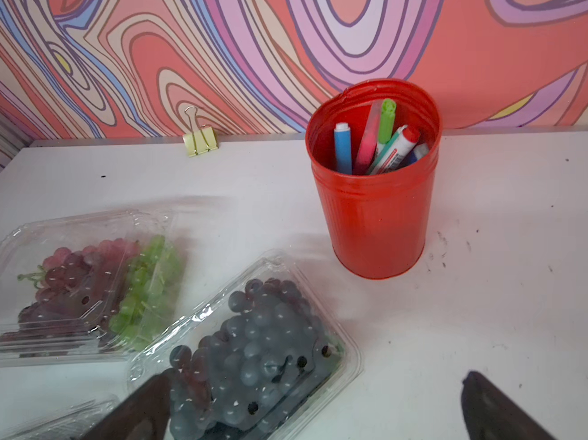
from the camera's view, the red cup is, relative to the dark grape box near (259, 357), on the right.
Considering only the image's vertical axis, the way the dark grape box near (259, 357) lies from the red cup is down.
